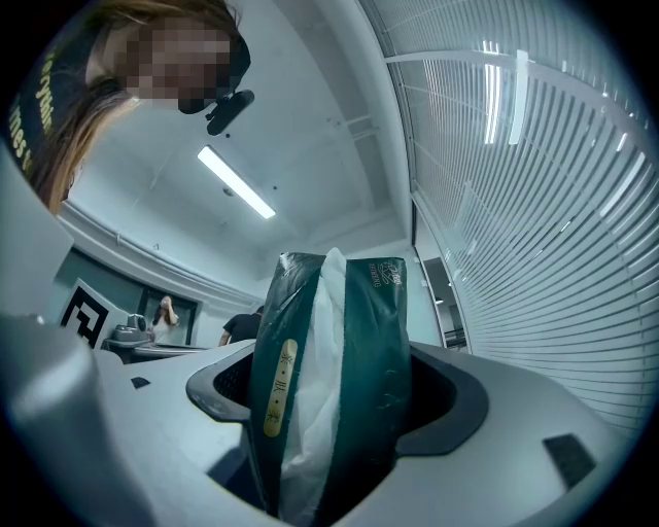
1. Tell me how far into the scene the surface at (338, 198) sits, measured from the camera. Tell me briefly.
Somewhere near 9.0 feet.
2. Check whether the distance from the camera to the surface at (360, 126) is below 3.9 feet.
no
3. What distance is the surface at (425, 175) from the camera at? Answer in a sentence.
That's 3.1 feet.
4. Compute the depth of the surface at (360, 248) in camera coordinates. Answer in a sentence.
It's roughly 8.6 feet from the lens.
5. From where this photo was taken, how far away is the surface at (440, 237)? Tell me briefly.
Roughly 3.3 feet from the viewpoint.
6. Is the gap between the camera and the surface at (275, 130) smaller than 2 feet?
no
